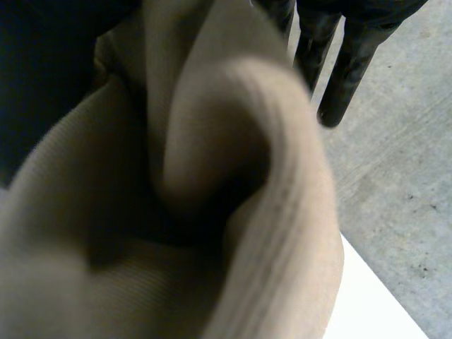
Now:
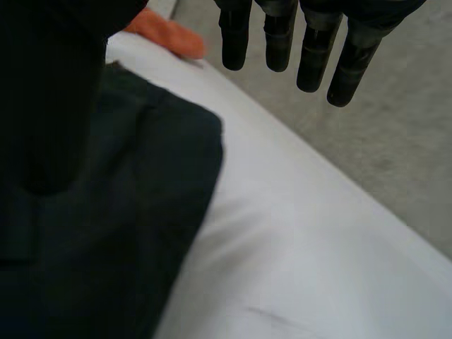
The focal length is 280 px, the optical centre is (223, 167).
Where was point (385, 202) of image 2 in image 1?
[418, 318]
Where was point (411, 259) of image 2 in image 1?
out of view
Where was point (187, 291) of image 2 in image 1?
out of view
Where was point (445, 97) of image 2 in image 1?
out of view
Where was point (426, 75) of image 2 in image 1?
out of view
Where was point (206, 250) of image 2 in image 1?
out of view
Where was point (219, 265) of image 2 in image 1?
out of view
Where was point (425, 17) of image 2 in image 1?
out of view
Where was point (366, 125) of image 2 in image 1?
[406, 220]
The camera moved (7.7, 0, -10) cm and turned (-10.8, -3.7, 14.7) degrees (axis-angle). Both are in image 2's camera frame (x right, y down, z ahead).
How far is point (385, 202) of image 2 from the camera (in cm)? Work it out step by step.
Same point in image 1: (418, 318)
Lens distortion: small
Corrected for the turn = (418, 318) rotated by (10.8, 3.7, -14.7) degrees = (458, 208)
Disparity in x = 458 - 385 = 73 px
Pixels from centre = 458 - 223 = 235 px
Depth = (focal length × move right - pixels from centre × move ahead) / disparity = (280 × 7.7 - 235 × (-10)) / 73 = (2156 - (-2350)) / 73 = 4506 / 73 = 61.7 cm
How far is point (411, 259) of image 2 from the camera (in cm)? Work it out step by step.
Same point in image 1: out of view, so can't triangulate
Depth by eye ≈ 45.6 cm
